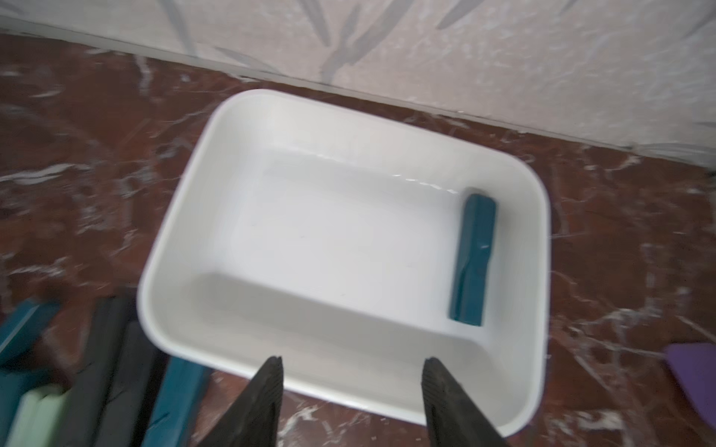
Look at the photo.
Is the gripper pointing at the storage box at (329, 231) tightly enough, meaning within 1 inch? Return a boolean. False
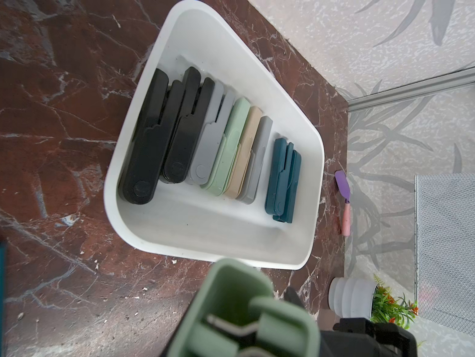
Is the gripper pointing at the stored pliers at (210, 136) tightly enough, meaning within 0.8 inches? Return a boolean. False
